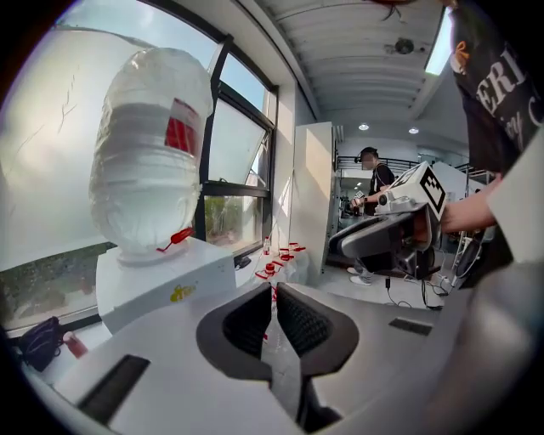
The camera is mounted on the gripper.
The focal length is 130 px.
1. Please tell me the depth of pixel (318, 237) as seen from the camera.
Approximately 135.2 cm.
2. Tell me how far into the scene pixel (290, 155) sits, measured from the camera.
Approximately 139.4 cm.
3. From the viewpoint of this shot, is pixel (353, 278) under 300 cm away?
Yes.
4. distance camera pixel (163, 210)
Approximately 19.4 cm.
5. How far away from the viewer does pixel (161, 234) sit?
Approximately 20.1 cm.
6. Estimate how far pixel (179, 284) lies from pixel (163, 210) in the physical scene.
Approximately 13.8 cm.
